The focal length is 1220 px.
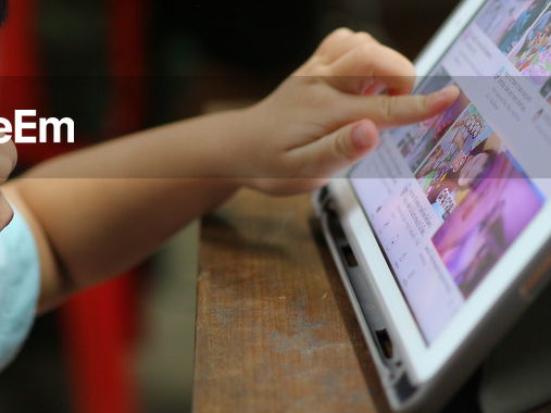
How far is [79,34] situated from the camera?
5.01 feet

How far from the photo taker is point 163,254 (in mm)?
2044

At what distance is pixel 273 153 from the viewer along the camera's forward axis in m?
0.73

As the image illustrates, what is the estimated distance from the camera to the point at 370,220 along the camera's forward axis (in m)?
0.65

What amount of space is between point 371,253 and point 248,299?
6 centimetres

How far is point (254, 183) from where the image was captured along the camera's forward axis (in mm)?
739

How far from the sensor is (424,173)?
23.9 inches

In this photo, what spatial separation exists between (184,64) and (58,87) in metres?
0.45

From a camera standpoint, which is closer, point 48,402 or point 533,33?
point 533,33

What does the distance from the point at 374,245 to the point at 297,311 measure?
5cm

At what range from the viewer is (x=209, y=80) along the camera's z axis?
242cm

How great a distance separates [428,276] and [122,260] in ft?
0.99

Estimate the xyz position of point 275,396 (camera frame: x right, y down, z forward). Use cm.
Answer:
(0, 8, 52)

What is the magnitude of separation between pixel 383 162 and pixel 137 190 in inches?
6.4

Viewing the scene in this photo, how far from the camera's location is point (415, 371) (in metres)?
0.50

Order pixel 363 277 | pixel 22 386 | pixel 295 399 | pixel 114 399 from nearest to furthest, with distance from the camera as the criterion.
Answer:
pixel 295 399
pixel 363 277
pixel 114 399
pixel 22 386

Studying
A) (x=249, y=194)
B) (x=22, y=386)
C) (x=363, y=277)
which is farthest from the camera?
(x=22, y=386)

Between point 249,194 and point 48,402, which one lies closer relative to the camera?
point 249,194

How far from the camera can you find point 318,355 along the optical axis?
56 cm

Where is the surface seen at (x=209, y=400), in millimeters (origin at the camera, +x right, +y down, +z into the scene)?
(-28, 80, 510)

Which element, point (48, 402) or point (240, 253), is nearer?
point (240, 253)

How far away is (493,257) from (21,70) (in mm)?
1041

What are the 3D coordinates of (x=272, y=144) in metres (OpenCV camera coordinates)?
(0.00, -0.04, 0.72)
